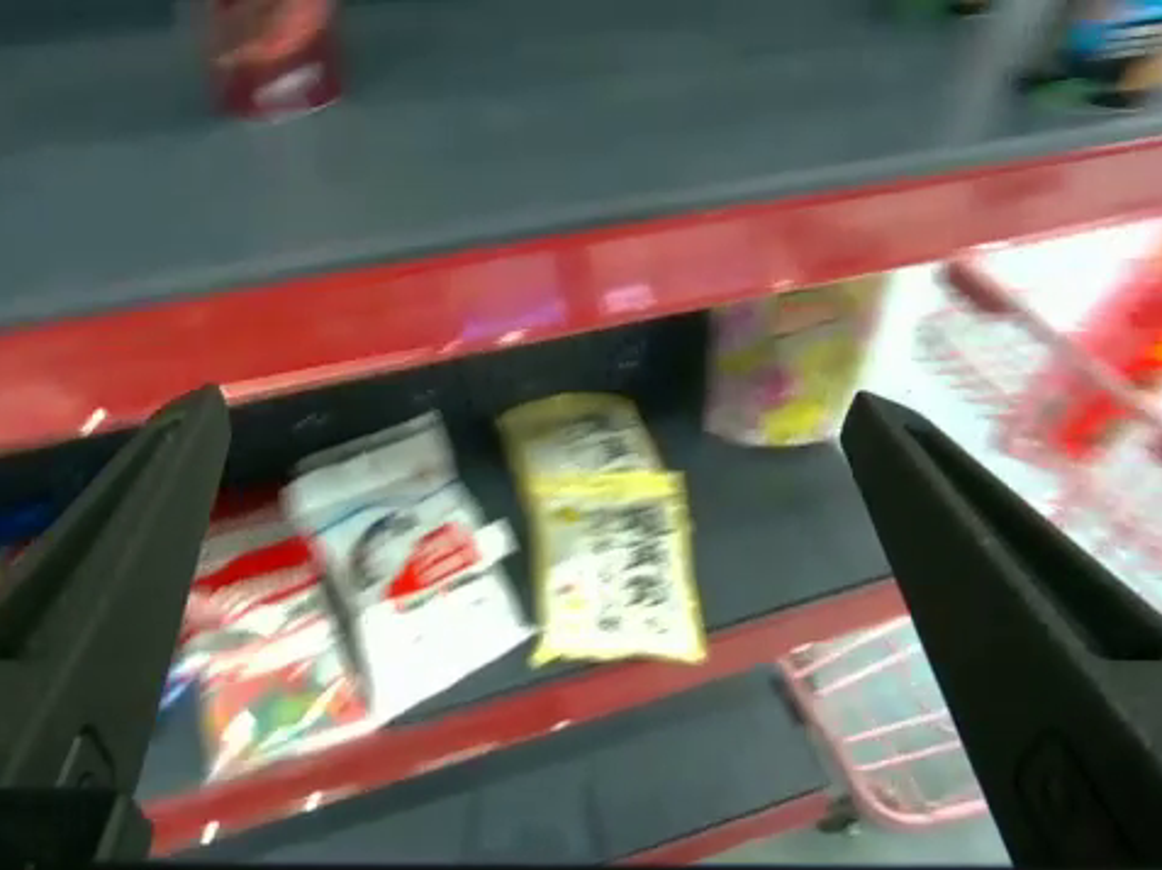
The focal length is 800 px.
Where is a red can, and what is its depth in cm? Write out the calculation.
Pixel: (274, 59)
Opposite edges: (210, 59), (337, 59)
Size in the image = 337 - 210 = 127 px
Real size ≈ 6.2 cm
Distance = focal length · real size / size in the image = 800 · 6.2 / 127 = 39.1 cm
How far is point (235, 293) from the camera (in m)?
0.298
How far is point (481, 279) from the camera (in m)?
0.318
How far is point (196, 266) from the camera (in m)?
0.305
